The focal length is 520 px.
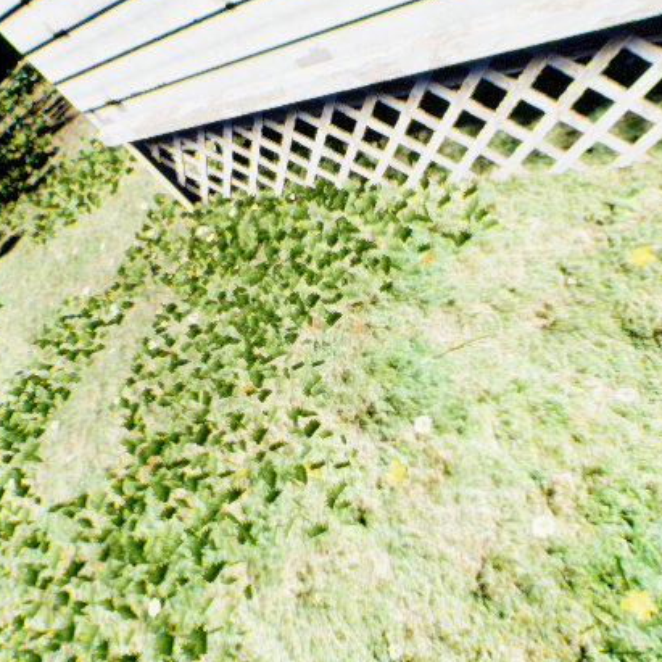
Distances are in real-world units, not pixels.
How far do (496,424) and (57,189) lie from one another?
273 inches

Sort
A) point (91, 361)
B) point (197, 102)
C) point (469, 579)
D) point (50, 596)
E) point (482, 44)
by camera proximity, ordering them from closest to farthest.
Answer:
point (469, 579) → point (482, 44) → point (50, 596) → point (197, 102) → point (91, 361)

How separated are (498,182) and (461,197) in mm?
219

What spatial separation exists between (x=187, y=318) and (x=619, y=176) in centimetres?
288

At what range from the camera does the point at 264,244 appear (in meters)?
3.63

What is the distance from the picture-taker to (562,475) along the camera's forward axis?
1939mm

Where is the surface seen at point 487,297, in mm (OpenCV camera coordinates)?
(790, -160, 2608)

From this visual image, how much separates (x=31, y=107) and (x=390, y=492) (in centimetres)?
1103

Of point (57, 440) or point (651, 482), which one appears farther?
point (57, 440)

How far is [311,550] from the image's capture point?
2.25 m

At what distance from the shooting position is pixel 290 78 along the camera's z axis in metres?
2.87

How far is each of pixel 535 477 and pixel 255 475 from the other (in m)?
1.36

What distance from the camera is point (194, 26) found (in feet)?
9.56

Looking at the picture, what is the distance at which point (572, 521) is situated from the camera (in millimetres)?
1831

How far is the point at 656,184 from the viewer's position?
8.13 feet

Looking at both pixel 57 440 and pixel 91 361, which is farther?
pixel 91 361

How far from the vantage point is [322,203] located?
148 inches

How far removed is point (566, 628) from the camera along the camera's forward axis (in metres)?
1.68

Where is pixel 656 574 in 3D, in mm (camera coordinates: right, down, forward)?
(1067, 802, 1624)

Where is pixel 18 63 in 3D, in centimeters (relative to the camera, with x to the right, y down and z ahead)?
(-775, -657, 1341)

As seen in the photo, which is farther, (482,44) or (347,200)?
(347,200)

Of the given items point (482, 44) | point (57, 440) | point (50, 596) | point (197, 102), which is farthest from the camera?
point (57, 440)

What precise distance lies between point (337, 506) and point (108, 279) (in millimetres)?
3673
